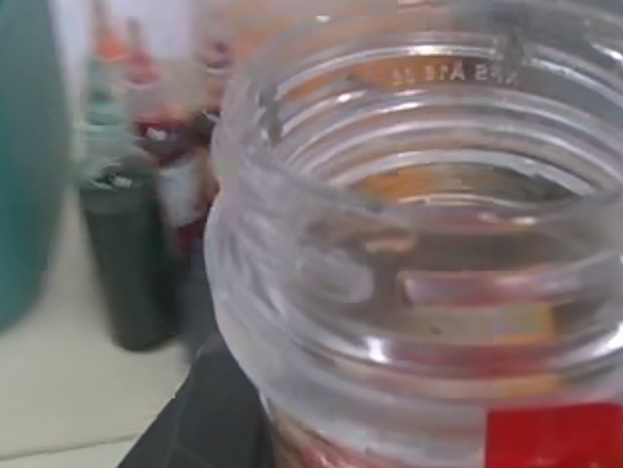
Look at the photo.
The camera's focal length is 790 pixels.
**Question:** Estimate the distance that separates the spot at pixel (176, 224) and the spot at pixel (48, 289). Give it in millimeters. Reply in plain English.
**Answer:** About 91 mm apart.

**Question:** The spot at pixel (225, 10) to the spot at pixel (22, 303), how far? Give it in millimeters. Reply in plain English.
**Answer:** The distance is about 184 mm.

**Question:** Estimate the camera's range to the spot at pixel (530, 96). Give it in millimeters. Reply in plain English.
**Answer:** 74 mm, roughly.

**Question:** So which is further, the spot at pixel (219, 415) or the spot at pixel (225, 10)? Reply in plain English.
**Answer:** Farther: the spot at pixel (225, 10)

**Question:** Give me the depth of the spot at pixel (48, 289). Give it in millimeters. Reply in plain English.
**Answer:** Roughly 427 mm.

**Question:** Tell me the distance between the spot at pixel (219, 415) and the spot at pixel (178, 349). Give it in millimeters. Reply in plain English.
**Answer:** Roughly 328 mm in a straight line.

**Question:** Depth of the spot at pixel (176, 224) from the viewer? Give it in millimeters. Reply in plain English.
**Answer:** Estimated at 387 mm.

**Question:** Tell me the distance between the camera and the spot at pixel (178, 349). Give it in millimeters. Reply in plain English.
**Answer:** 386 mm.

